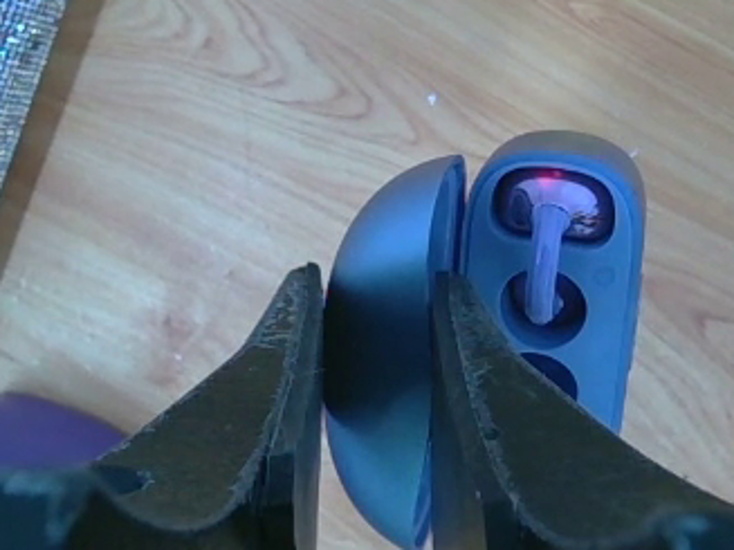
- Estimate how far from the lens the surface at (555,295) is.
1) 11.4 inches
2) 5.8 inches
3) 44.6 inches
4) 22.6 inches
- 2) 5.8 inches
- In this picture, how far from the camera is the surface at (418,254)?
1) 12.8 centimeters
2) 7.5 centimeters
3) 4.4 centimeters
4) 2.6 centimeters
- 1) 12.8 centimeters
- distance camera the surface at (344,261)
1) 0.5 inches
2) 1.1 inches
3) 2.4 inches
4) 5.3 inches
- 4) 5.3 inches
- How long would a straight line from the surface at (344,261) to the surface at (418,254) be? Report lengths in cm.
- 1.2 centimeters
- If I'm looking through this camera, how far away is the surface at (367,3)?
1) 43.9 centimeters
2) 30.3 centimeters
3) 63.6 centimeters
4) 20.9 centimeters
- 2) 30.3 centimeters
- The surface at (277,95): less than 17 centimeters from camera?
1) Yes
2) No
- 2) No
